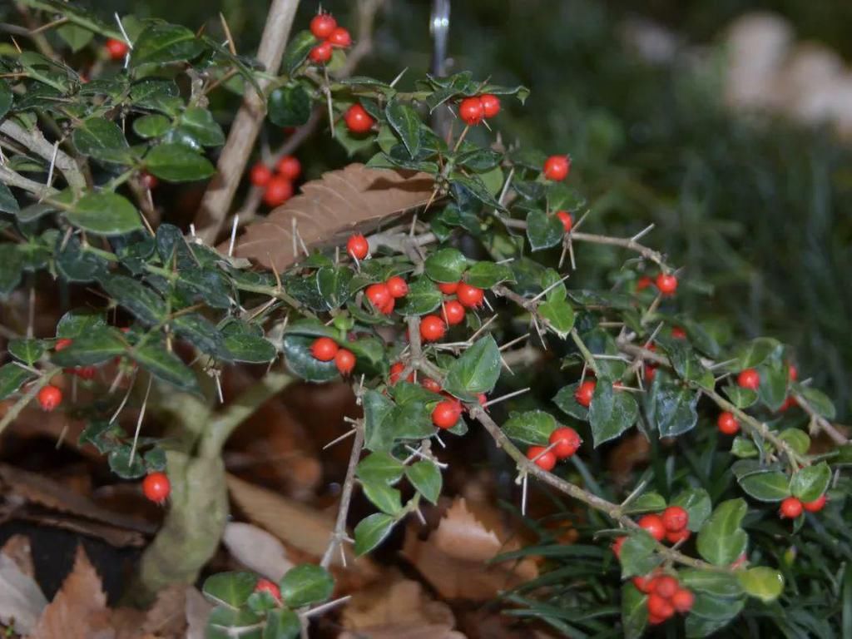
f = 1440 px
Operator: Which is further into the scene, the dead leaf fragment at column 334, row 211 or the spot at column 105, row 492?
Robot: The spot at column 105, row 492
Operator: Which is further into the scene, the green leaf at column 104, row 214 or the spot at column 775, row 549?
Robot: The spot at column 775, row 549
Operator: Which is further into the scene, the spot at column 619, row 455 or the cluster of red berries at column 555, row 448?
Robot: The spot at column 619, row 455
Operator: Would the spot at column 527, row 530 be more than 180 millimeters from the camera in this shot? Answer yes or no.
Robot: Yes
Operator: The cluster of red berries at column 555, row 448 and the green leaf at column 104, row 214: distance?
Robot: 103 millimeters
